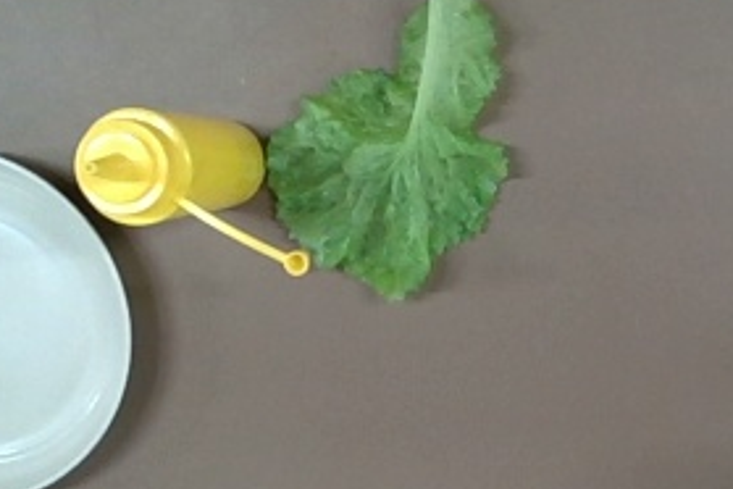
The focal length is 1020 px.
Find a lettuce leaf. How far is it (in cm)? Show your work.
Pixel: (382, 172)
Endpoints: (343, 77), (488, 211)
Size in pixels = √((488 − 343)² + (211 − 77)²) = 197 px
Actual size ≈ 10.5 cm
Depth = focal length × actual size ÷ size in pixels = 1020 × 10.5 ÷ 197 = 54.4 cm
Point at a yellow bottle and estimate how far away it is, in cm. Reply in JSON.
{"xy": [148, 166], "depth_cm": 40.3}
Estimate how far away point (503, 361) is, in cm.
56.5
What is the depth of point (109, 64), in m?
0.546
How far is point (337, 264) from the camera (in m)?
0.552
